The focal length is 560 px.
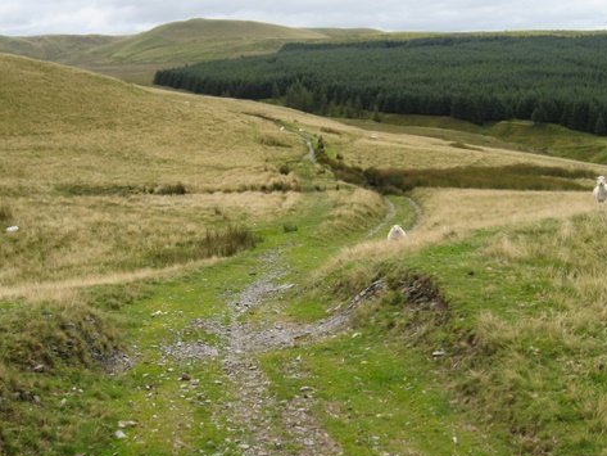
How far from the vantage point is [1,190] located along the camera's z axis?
3661cm

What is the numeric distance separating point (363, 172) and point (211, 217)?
78.8 ft

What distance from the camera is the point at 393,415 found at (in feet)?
30.7

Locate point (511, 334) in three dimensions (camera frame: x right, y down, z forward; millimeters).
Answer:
(3625, 1853, 10036)

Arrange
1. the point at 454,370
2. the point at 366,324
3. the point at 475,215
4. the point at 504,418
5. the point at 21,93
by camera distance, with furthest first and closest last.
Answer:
the point at 21,93, the point at 475,215, the point at 366,324, the point at 454,370, the point at 504,418

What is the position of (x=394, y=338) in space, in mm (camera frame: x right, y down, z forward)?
(1937, 2347, 12186)

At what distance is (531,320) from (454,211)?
24059mm

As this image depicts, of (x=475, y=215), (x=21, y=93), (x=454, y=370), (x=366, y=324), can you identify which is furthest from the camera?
(x=21, y=93)

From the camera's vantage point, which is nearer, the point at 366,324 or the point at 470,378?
the point at 470,378

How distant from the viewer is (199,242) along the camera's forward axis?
26.0 meters

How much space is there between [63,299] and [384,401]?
308 inches

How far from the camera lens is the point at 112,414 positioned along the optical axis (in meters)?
9.56

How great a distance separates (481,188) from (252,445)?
144ft

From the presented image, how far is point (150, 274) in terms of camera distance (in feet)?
64.9

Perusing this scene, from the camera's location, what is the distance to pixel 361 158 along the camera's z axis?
61064mm

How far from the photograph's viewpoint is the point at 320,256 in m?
24.3

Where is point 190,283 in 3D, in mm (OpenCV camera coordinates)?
(-3888, 1891, 19340)

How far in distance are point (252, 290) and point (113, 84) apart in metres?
67.3

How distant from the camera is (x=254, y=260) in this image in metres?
23.6

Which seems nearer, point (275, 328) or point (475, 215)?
point (275, 328)

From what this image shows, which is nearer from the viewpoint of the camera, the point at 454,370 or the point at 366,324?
the point at 454,370

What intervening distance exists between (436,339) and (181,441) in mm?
5255

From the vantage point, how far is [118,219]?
1198 inches
